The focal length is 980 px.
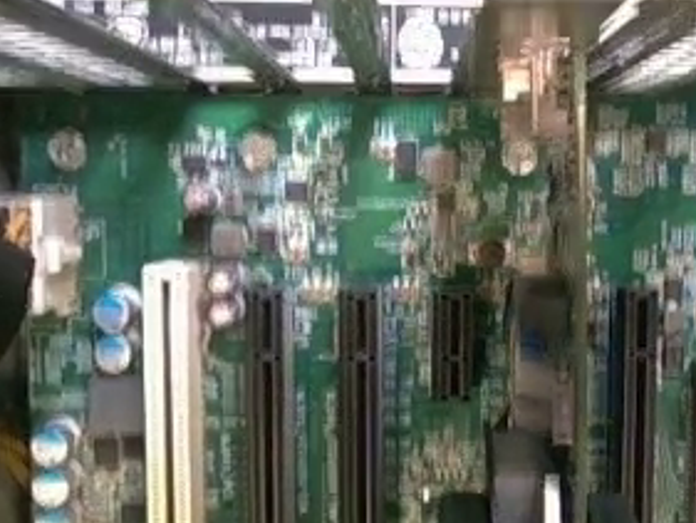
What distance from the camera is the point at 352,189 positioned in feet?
0.722

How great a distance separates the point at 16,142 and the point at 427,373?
0.105 metres

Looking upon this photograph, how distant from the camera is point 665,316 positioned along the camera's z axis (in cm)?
21.6

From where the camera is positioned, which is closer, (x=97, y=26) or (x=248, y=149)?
(x=97, y=26)

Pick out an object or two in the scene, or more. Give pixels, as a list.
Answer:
- gpu (531, 407)

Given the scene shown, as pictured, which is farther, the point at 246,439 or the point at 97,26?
the point at 246,439

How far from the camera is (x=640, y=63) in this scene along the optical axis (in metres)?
0.161

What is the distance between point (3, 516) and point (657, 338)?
154mm

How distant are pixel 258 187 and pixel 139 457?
0.066 metres

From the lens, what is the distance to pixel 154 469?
0.213 meters

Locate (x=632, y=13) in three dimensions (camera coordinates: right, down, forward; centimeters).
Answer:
(3.6, -3.1, 12.0)

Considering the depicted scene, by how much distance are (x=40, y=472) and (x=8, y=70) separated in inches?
3.53

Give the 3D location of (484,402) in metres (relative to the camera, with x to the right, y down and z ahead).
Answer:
(0.031, 0.032, 0.221)

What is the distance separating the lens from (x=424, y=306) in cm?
22.0

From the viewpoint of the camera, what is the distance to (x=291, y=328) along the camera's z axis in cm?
21.9

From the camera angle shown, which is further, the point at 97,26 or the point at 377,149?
the point at 377,149

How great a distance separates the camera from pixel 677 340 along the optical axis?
0.712ft

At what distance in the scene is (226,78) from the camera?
20.6cm
